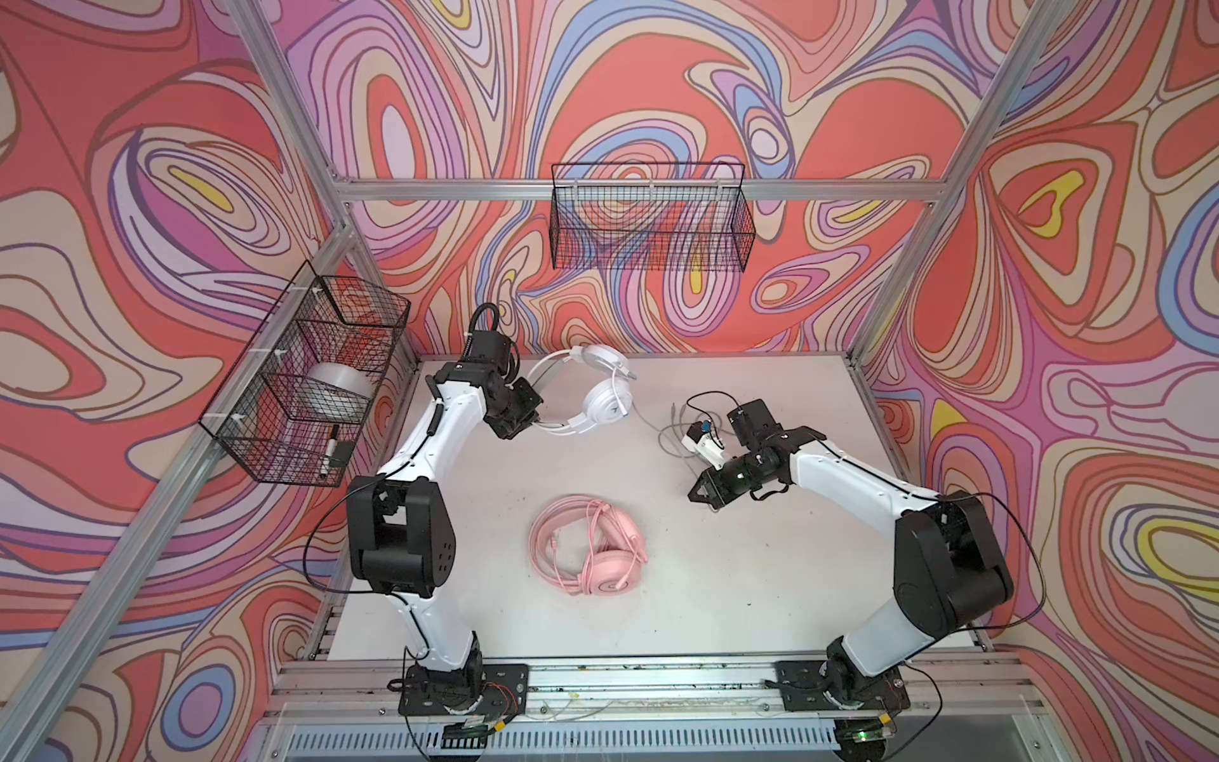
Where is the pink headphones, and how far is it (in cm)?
(614, 563), 79.1 cm
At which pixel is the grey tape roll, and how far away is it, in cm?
(339, 392), 70.7 cm
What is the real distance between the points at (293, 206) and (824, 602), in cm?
117.9
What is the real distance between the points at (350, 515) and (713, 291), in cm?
93.0
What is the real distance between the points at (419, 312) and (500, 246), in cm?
28.9
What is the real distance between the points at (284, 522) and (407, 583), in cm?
44.9
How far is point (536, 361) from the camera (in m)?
0.932
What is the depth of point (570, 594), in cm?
82.0
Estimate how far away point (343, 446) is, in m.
0.744
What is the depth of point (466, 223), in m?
1.002
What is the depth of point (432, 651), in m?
0.596
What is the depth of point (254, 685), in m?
0.704
